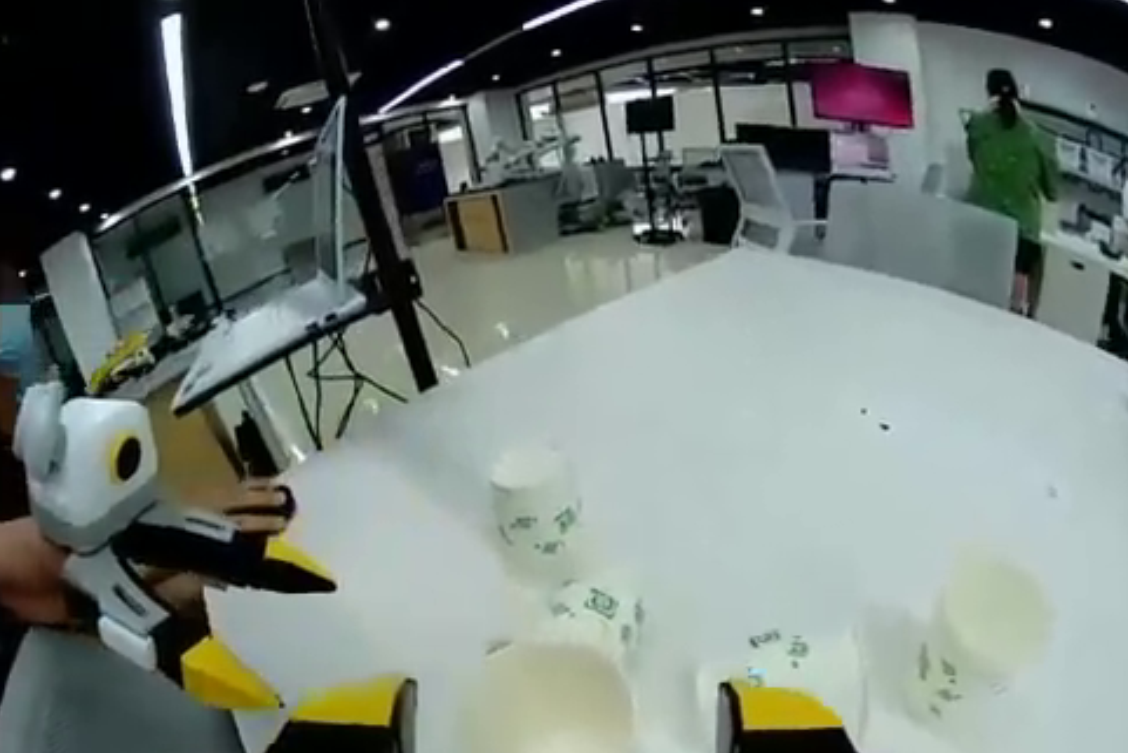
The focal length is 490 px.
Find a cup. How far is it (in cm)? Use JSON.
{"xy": [538, 500], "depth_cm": 31.7}
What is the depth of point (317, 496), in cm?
48.4
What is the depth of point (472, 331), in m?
2.955
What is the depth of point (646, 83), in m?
4.585
